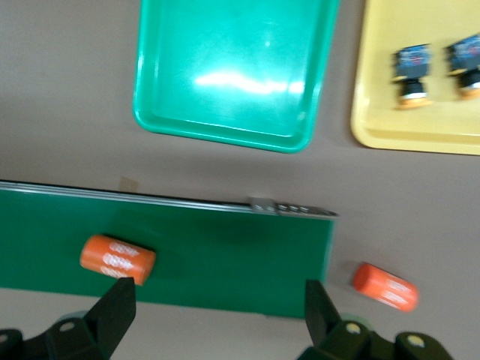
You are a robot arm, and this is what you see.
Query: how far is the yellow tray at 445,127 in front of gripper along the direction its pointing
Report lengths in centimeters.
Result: 26.3 cm
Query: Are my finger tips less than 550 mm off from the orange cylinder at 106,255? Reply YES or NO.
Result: YES
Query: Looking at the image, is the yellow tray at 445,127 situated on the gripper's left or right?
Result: right
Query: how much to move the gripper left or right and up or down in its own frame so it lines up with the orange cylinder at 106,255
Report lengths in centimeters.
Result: 16.3 cm to the left / 6.0 cm down
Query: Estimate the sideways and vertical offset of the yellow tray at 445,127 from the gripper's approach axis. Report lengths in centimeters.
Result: 30.8 cm to the right / 10.8 cm up
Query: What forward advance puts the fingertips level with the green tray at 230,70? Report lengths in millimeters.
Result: 268 mm
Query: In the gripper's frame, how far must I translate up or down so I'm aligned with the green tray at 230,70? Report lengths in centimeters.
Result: 18.6 cm up
